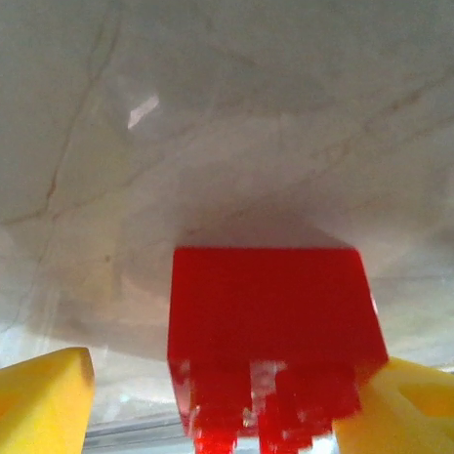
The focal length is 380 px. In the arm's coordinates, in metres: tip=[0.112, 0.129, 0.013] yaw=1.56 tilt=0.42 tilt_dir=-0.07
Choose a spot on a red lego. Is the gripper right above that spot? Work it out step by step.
Red lego: pixel (269, 308)
Spot straight below the gripper: (208, 340)
Gap right in the picture ≈ 0.010 m
Gap up in the picture ≈ 0.040 m
Picture right, in the arm's axes = (cos(yaw), sin(yaw)) = (cos(1.56), sin(1.56)) = (0.011, 1.000)
Picture up, in the arm's axes = (-sin(yaw), cos(yaw)) = (-1.000, 0.011)
Move = gap right × picture right + gap up × picture up = 0.010 × (0.011, 1.000) + 0.040 × (-1.000, 0.011) = (-0.040, 0.010) m
Goal = tip + move = (0.112, 0.129) + (-0.040, 0.010) = (0.072, 0.139) m
Length of the move = √((-0.040)² + 0.010²) = 0.041 m
Lined up (within 0.02 m)? 0.041 ≥ 0.02, so no
